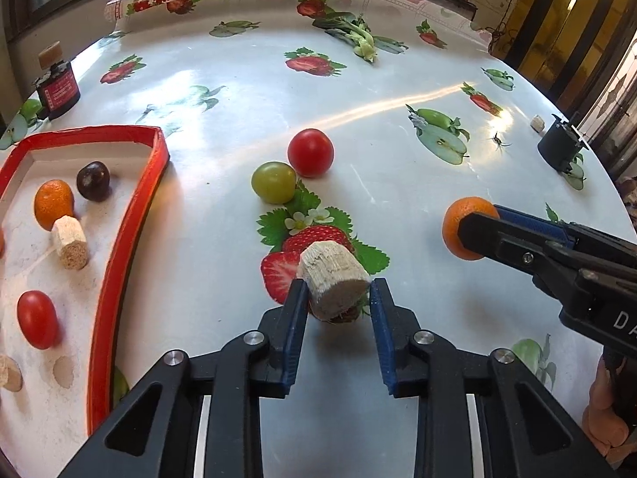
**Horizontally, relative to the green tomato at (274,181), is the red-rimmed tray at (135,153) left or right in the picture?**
Left

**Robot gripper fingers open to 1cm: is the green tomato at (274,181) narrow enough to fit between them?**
No

